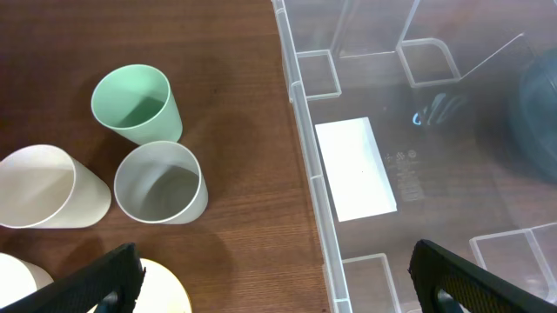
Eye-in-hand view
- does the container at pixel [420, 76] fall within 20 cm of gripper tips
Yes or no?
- No
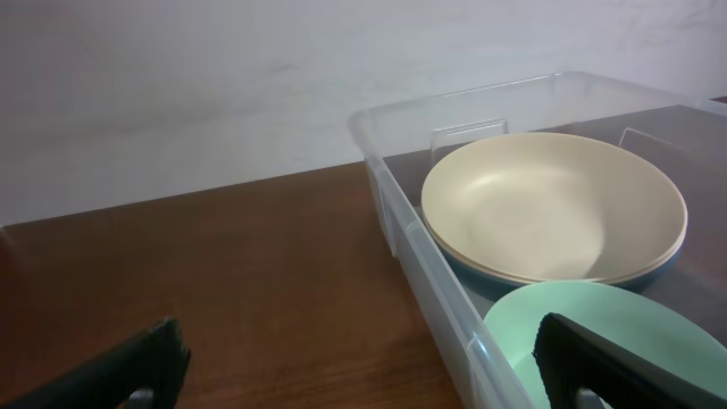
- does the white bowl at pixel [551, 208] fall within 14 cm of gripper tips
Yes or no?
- No
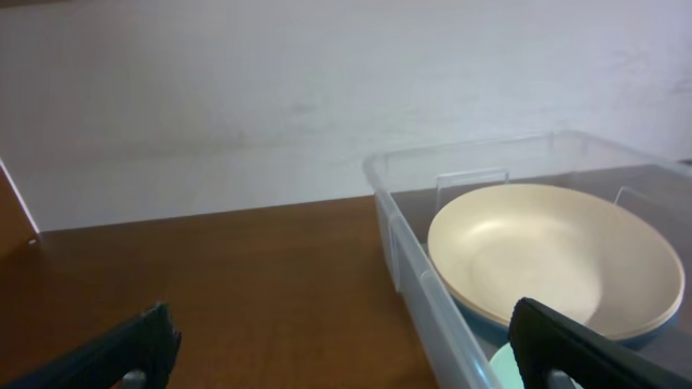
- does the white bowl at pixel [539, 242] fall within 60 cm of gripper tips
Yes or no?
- Yes
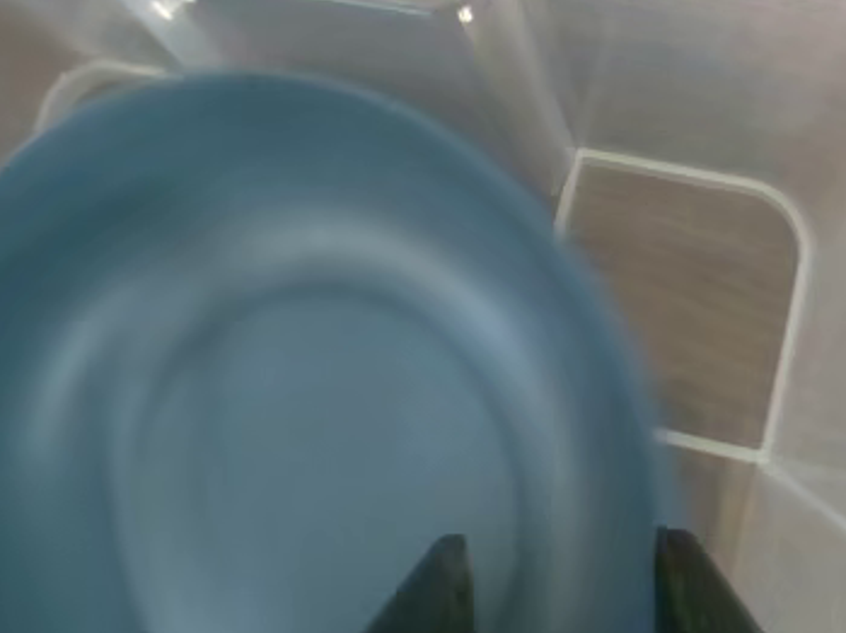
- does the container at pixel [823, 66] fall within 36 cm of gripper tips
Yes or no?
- Yes
